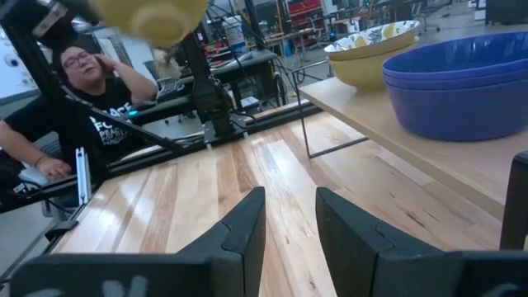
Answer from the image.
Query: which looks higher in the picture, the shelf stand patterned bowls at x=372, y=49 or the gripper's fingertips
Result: the shelf stand patterned bowls at x=372, y=49
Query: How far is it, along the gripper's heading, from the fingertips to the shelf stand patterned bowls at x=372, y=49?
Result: 23.9 cm
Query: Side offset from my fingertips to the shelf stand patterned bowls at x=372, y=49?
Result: 11.6 cm right
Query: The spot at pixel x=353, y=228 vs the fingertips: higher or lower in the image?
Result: lower
